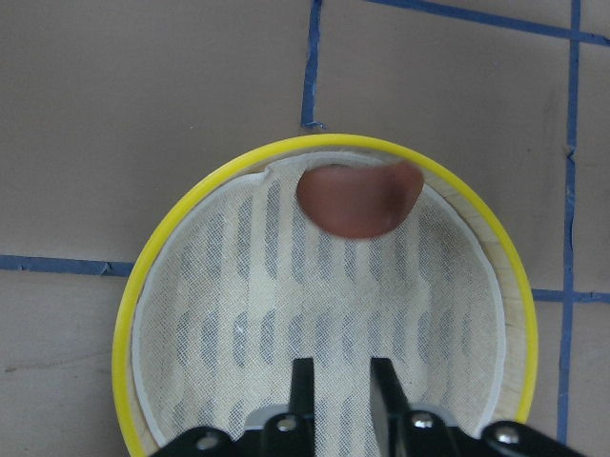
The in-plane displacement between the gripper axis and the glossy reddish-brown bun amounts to 1.3cm to the right and 6.2cm up.
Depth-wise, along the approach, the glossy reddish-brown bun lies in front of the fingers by 11.8cm.
